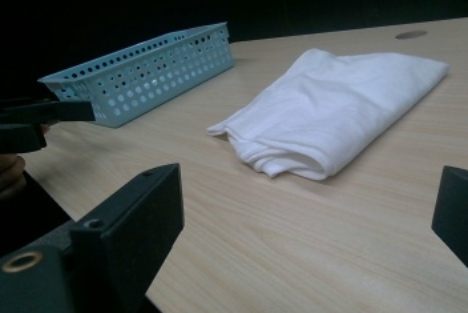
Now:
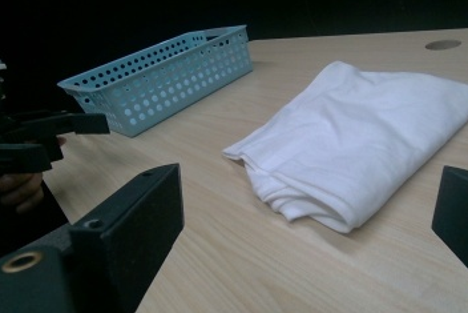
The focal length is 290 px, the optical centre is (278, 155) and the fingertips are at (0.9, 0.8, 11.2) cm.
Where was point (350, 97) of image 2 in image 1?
[325, 76]
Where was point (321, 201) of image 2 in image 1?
[299, 153]
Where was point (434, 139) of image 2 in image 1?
[401, 101]
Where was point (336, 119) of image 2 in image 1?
[313, 93]
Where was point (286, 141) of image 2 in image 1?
[267, 114]
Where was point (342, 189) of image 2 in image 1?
[318, 141]
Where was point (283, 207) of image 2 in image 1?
[265, 165]
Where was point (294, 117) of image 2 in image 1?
[274, 96]
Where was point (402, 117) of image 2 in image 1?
[372, 87]
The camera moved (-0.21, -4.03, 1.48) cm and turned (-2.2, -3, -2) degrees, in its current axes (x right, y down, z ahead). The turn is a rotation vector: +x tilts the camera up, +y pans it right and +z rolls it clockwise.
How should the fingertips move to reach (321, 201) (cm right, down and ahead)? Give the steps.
Same point in image 1: (299, 153)
Lens distortion: small
Without the rotation = (299, 153) rotated by (2.2, 3, 2) degrees = (315, 143)
Parallax in y = 143 - 201 = -58 px
Pixels from centre = 143 - 155 = -12 px
Depth = (focal length · move down - pixels from centre · move ahead) / parallax = (290 · (-4.03) - (-12) · 1.48) / (-58) = (-1168.7 - (-17.76)) / (-58) = -1150.94 / (-58) = 19.8 cm
Right of the camera = (x - centre x) · depth / focal length = (321 - 278) · 19.8 / 290 = 2.9 cm
Down from the camera = (y - centre y) · depth / focal length = (201 - 155) · 19.8 / 290 = 3.1 cm
Offset = (right, down, depth) - fingertips = (2.9, 3.1, 19.8) - (0.9, 0.8, 11.2) = (2.0, 2.3, 8.6) cm
Would the fingertips close on that exact spot? no
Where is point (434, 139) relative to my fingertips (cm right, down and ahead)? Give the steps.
Same point in image 1: (401, 101)
Lens distortion: small
Without the rotation = (401, 101) rotated by (2.2, 3, 2) degrees = (422, 93)
Parallax in y = 93 - 139 = -46 px
Pixels from centre = 93 - 155 = -62 px
Depth = (focal length · move down - pixels from centre · move ahead) / parallax = (290 · (-4.03) - (-62) · 1.48) / (-46) = (-1168.7 - (-91.76)) / (-46) = -1076.94 / (-46) = 23.4 cm
Right of the camera ≈ 12.7 cm
Down from the camera ≈ -1.3 cm
Offset = (right, down, depth) - fingertips = (12.7, -1.3, 23.4) - (0.9, 0.8, 11.2) = (11.8, -2.1, 12.2) cm
Would the fingertips close on that exact spot? no
